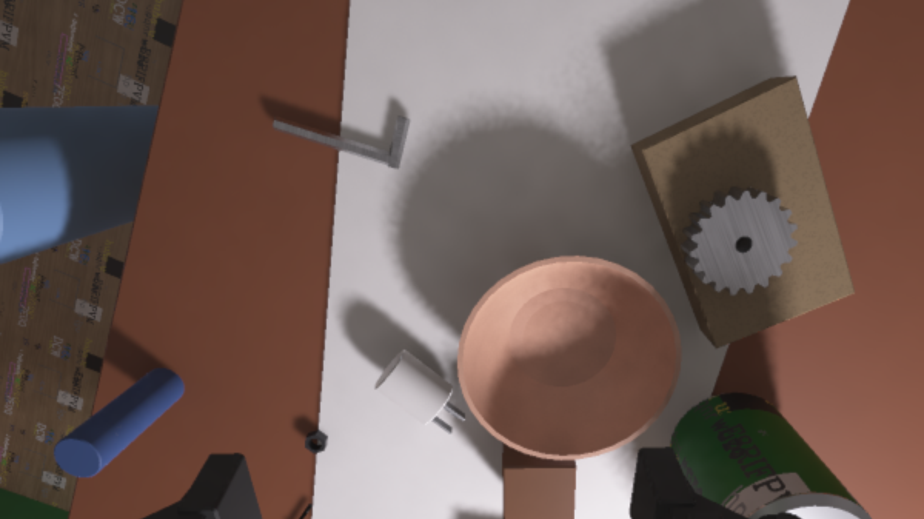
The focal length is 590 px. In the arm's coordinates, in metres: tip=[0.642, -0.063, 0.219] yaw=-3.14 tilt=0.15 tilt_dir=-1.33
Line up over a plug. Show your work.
Plug: at (418, 390)
Spot straight below the gripper: (482, 250)
Offset right in the image: about -0.038 m
Offset up in the image: about -0.077 m
Image right, in the arm's axes = (cos(yaw), sin(yaw)) = (cos(-3.14), sin(-3.14)) = (-1.000, -0.002)
Image up, in the arm's axes = (-sin(yaw), cos(yaw)) = (0.002, -1.000)
Move = offset right * image right + offset up * image up = -0.038 * (-1.000, -0.002) + (-0.077) * (0.002, -1.000) = (0.038, 0.077) m
Goal = tip + move = (0.642, -0.063) + (0.038, 0.077) = (0.680, 0.014) m
Length of the move = sqrt(0.038^2 + 0.077^2) = 0.086 m
Lined up already (within 0.02 m)? 0.086 >= 0.02, so no
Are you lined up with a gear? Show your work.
Gear: at (750, 250)
Spot straight below the gripper: (482, 250)
Offset right in the image: about 0.133 m
Offset up in the image: about 0.012 m
Image right, in the arm's axes = (cos(yaw), sin(yaw)) = (cos(-3.14), sin(-3.14)) = (-1.000, -0.002)
Image up, in the arm's axes = (-sin(yaw), cos(yaw)) = (0.002, -1.000)
Move = offset right * image right + offset up * image up = 0.133 * (-1.000, -0.002) + 0.012 * (0.002, -1.000) = (-0.133, -0.012) m
Goal = tip + move = (0.642, -0.063) + (-0.133, -0.012) = (0.509, -0.075) m
Length of the move = sqrt((-0.133)^2 + (-0.012)^2) = 0.134 m
Lined up (within 0.02 m)? 0.134 >= 0.02, so no
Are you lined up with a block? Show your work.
Block: at (536, 490)
Spot straight below the gripper: (482, 250)
Offset right in the image: about 0.032 m
Offset up in the image: about -0.135 m
Image right, in the arm's axes = (cos(yaw), sin(yaw)) = (cos(-3.14), sin(-3.14)) = (-1.000, -0.002)
Image up, in the arm's axes = (-sin(yaw), cos(yaw)) = (0.002, -1.000)
Move = offset right * image right + offset up * image up = 0.032 * (-1.000, -0.002) + (-0.135) * (0.002, -1.000) = (-0.032, 0.135) m
Goal = tip + move = (0.642, -0.063) + (-0.032, 0.135) = (0.610, 0.072) m
Length of the move = sqrt((-0.032)^2 + 0.135^2) = 0.139 m
Lined up (within 0.02 m)? 0.139 >= 0.02, so no
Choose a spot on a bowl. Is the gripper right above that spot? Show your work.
Bowl: at (569, 358)
Spot straight below the gripper: (482, 250)
Offset right in the image: about 0.052 m
Offset up in the image: about -0.066 m
Image right, in the arm's axes = (cos(yaw), sin(yaw)) = (cos(-3.14), sin(-3.14)) = (-1.000, -0.002)
Image up, in the arm's axes = (-sin(yaw), cos(yaw)) = (0.002, -1.000)
Move = offset right * image right + offset up * image up = 0.052 * (-1.000, -0.002) + (-0.066) * (0.002, -1.000) = (-0.052, 0.066) m
Goal = tip + move = (0.642, -0.063) + (-0.052, 0.066) = (0.590, 0.003) m
Length of the move = sqrt((-0.052)^2 + 0.066^2) = 0.084 m
Lined up (within 0.02 m)? 0.084 >= 0.02, so no
